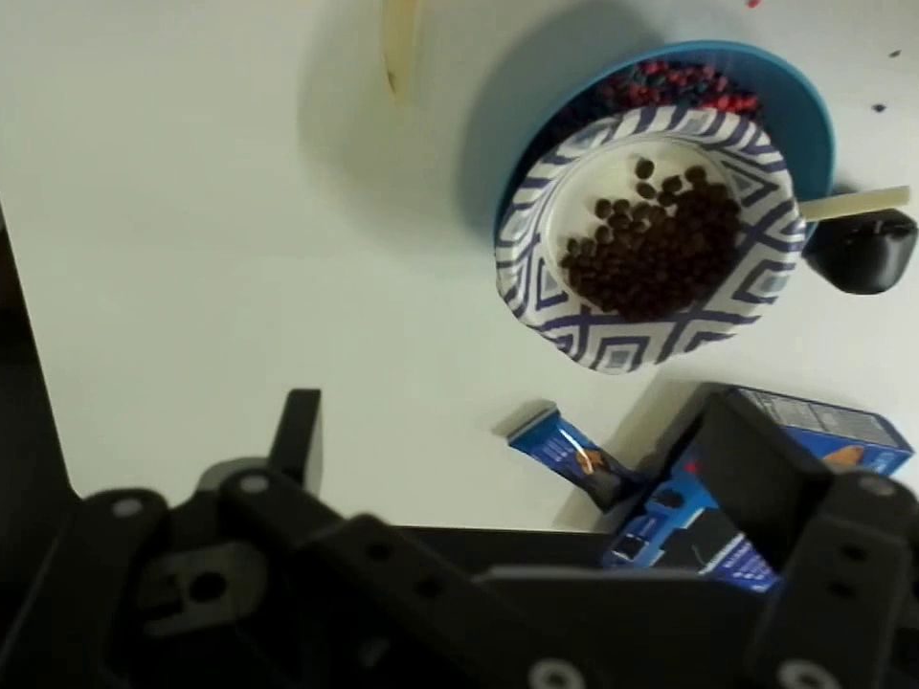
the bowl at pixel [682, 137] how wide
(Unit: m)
Approximately 0.16 m

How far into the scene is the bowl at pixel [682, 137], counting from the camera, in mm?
Approximately 383 mm

